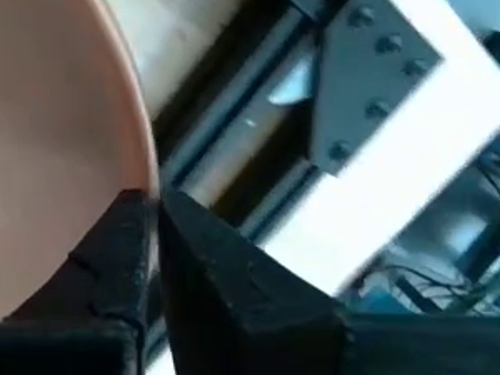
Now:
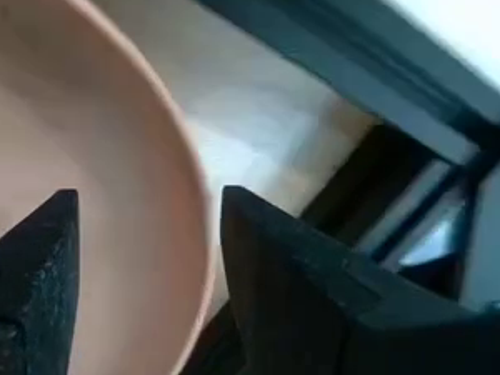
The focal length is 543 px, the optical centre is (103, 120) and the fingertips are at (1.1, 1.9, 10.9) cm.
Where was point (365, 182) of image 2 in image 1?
[243, 32]
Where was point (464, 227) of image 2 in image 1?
[315, 74]
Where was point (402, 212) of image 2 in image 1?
[267, 53]
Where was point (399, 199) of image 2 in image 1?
[264, 40]
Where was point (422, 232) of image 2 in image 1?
[284, 73]
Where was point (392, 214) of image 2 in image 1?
[260, 54]
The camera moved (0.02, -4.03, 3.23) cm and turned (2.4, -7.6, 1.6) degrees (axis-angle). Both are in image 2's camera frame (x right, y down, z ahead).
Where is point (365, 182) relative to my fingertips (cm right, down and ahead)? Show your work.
Same point in image 1: (243, 32)
Lens distortion: small
With the camera's turn undone = (243, 32) rotated by (-2.4, 7.6, -1.6) degrees = (320, 47)
Parallax in y = 47 − 182 = -135 px
Pixels from centre = 47 − 120 = -73 px
Depth = (focal length × move down − pixels from centre × move ahead) ÷ parallax = (543 × (-4.03) − (-73) × 3.23) ÷ (-135) = (-2188.29 − (-235.79)) ÷ (-135) = -1952.5 ÷ (-135) = 14.5 cm
Right of the camera = (x − centre x) × depth ÷ focal length = (365 − 103) × 14.5 ÷ 543 = 7.0 cm
Down from the camera = (y − centre y) × depth ÷ focal length = (182 − 120) × 14.5 ÷ 543 = 1.7 cm
Offset = (right, down, depth) − fingertips = (7.0, 1.7, 14.5) − (1.1, 1.9, 10.9) = (5.9, -0.2, 3.6) cm
If I closed now, would that point be between the fingertips? no
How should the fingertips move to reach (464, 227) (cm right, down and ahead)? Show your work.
Same point in image 1: (315, 74)
Lens distortion: small
With the camera's turn undone = (315, 74) rotated by (-2.4, 7.6, -1.6) degrees = (401, 87)
Parallax in y = 87 − 227 = -140 px
Pixels from centre = 87 − 120 = -33 px
Depth = (focal length × move down − pixels from centre × move ahead) ÷ parallax = (543 × (-4.03) − (-33) × 3.23) ÷ (-140) = (-2188.29 − (-106.59)) ÷ (-140) = -2081.7 ÷ (-140) = 14.9 cm
Right of the camera = (x − centre x) × depth ÷ focal length = (464 − 103) × 14.9 ÷ 543 = 9.9 cm
Down from the camera = (y − centre y) × depth ÷ focal length = (227 − 120) × 14.9 ÷ 543 = 2.9 cm
Offset = (right, down, depth) − fingertips = (9.9, 2.9, 14.9) − (1.1, 1.9, 10.9) = (8.8, 1.0, 4.0) cm
If I closed now, would that point be between the fingertips? no
